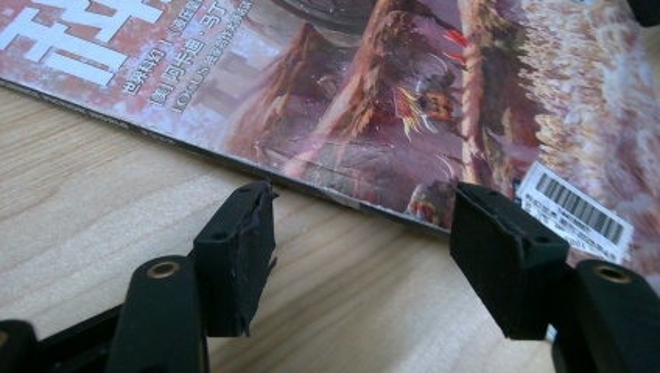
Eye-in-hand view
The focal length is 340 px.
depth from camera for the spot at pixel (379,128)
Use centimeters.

I'd say 12.3 centimeters.

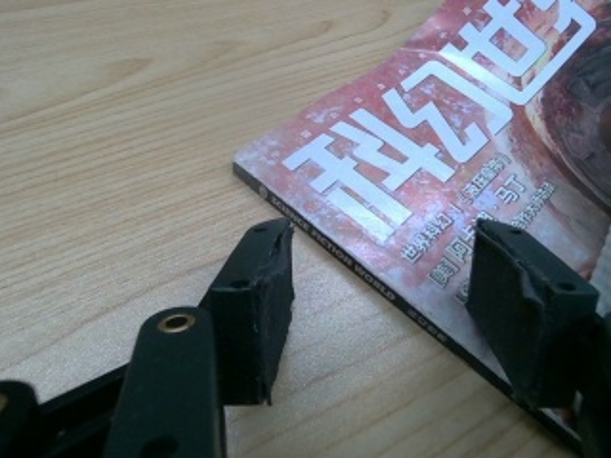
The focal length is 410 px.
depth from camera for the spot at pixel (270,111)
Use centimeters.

I'd say 15.1 centimeters.

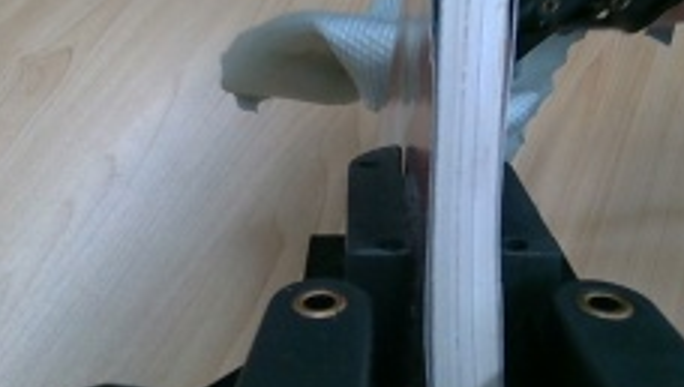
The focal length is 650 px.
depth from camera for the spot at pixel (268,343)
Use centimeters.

I'd say 6.8 centimeters.

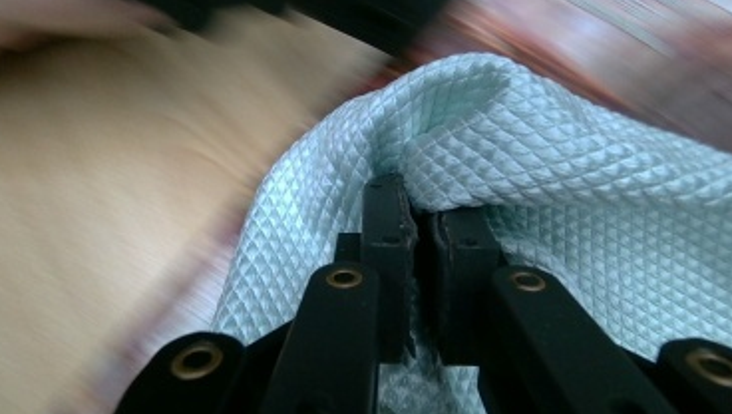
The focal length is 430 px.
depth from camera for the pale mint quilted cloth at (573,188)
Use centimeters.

I'd say 8.4 centimeters.

